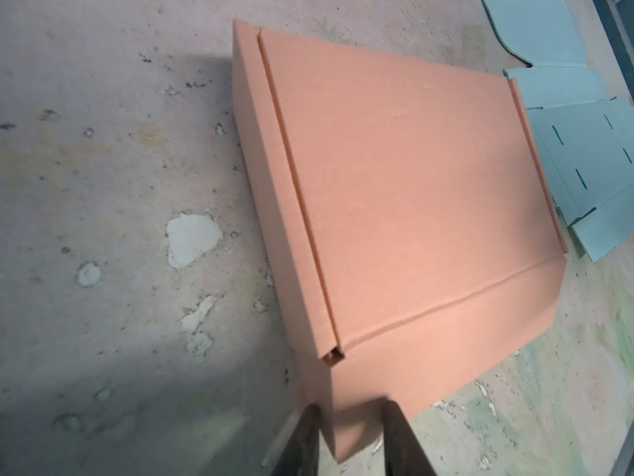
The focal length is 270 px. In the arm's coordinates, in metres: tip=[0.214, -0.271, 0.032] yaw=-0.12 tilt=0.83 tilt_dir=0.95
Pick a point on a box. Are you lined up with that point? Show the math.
Box: at (411, 229)
Where the gripper would land if lowered straight down: (347, 415)
Error right in the picture ~ 0.014 m
Error up in the picture ~ 0.060 m
Picture right, in the arm's axes = (cos(yaw), sin(yaw)) = (cos(-0.12), sin(-0.12)) = (0.993, -0.120)
Picture up, in the arm's axes = (-sin(yaw), cos(yaw)) = (0.120, 0.993)
Move = error right * picture right + error up * picture up = 0.014 * (0.993, -0.120) + 0.060 * (0.120, 0.993) = (0.021, 0.058) m
Goal = tip + move = (0.214, -0.271) + (0.021, 0.058) = (0.235, -0.213) m
Distance to move = sqrt(0.021**2 + 0.058**2) = 0.062 m
Lined up (within 0.02 m)? 0.062 >= 0.02, so no
